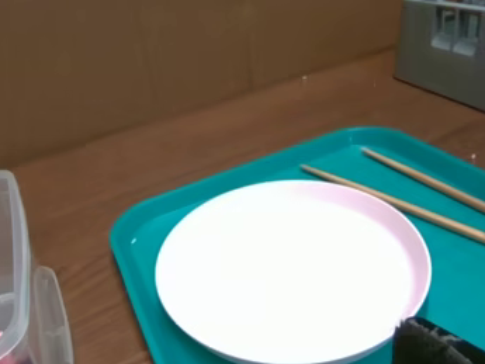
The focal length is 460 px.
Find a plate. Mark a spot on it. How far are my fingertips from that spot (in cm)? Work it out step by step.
Where the fingertips would meet: at (172, 335), depth: about 9.5 cm
Plate: at (293, 273), depth: about 32.9 cm
Ahead = object depth - fingertip depth = 32.9 - 9.5 = 23.4 cm
Right of the fingertips: about 8.5 cm
Down from the fingertips: about 3.8 cm
Total distance = sqrt(ahead^2 + right^2 + down^2) = sqrt(23.4^2 + 8.5^2 + 3.8^2) = 25.2 cm
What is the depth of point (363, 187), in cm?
39.8
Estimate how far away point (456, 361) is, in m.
0.07
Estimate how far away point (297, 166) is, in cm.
45.5
